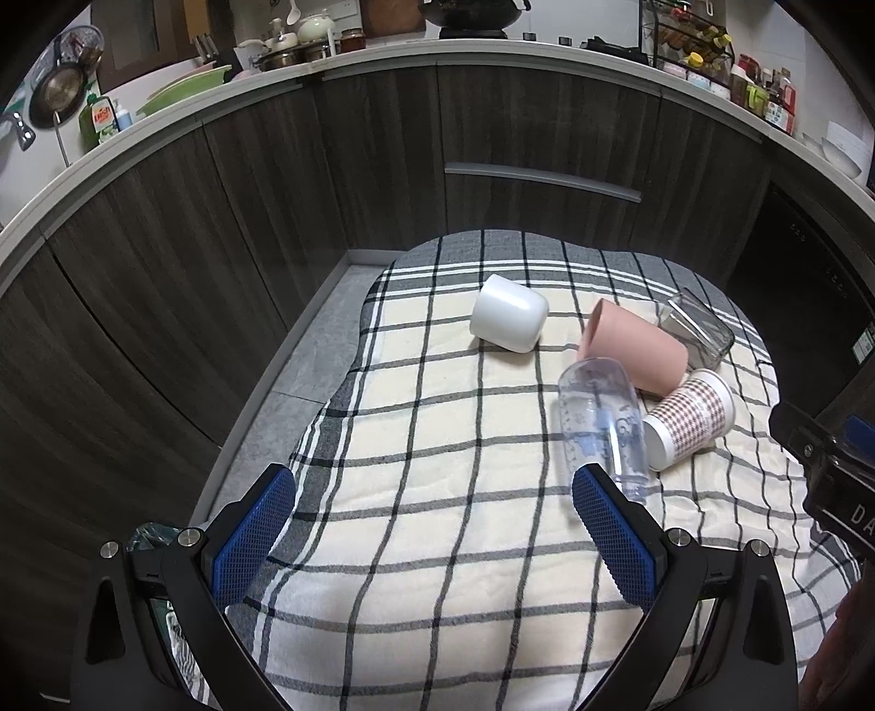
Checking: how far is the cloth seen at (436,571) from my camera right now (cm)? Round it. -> 22
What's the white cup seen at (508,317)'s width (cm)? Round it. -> 7
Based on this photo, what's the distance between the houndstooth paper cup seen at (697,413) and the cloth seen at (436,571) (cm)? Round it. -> 25
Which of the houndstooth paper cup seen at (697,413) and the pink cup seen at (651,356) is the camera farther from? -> pink cup
